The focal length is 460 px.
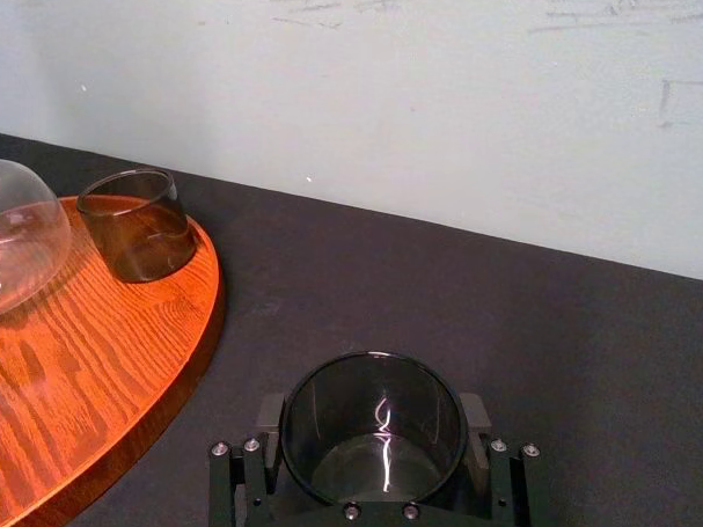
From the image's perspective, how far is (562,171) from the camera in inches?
12.12

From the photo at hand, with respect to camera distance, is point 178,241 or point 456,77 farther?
point 178,241

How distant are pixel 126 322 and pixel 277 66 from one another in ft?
0.752

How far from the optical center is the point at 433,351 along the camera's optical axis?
10.32 inches

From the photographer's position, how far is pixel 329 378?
0.615 feet

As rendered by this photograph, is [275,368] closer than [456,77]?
Yes

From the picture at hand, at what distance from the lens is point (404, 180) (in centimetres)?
37.1

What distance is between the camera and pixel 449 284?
309 mm

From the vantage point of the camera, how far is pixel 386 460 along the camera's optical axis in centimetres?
18.9

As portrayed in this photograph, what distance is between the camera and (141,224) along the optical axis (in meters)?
0.311

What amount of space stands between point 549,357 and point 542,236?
118 millimetres

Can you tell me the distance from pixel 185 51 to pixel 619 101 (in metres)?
0.352

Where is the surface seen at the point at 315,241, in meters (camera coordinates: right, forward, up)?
(-0.028, 0.364, 0.017)

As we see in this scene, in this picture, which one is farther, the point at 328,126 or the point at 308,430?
the point at 328,126

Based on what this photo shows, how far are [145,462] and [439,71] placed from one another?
0.963ft

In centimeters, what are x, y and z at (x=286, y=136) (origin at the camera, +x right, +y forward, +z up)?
(-5.7, 40.6, 11.3)

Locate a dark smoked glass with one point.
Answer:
(373, 425)

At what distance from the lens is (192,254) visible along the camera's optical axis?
0.352m
